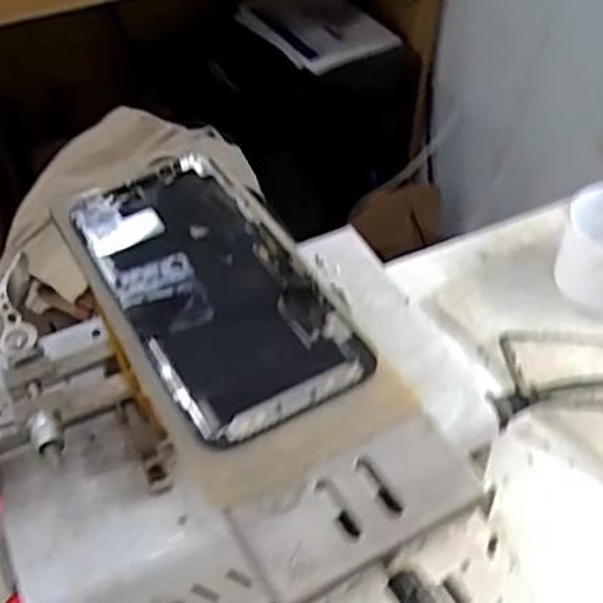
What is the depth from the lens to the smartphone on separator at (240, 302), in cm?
30.0
